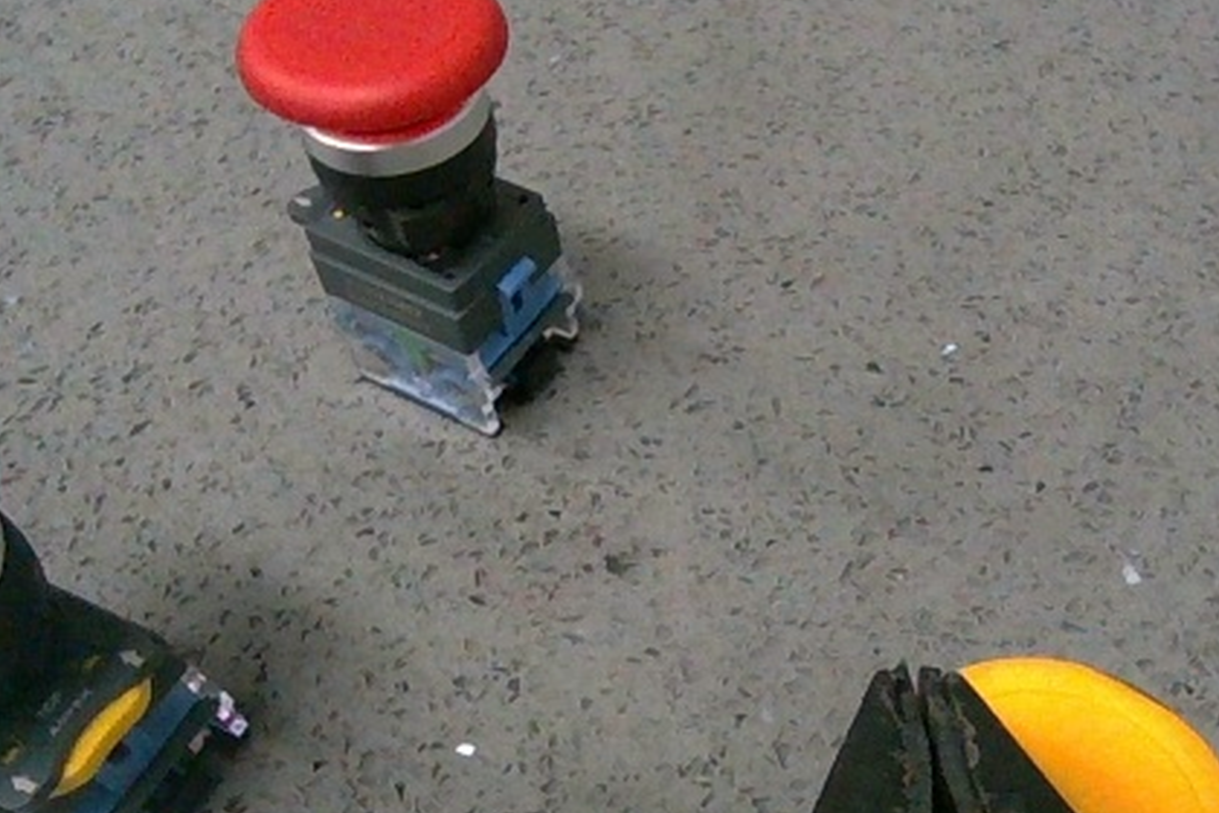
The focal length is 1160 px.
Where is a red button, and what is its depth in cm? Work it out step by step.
Position in the image: (370, 45)
Endpoints: (239, 46), (506, 46)
Size in pixels = 506 - 239 = 267 px
Real size ≈ 3.7 cm
Depth = focal length × real size / size in pixels = 1160 × 3.7 / 267 = 16.1 cm
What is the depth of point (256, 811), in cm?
17.9
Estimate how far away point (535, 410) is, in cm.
22.6
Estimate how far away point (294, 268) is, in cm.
24.5
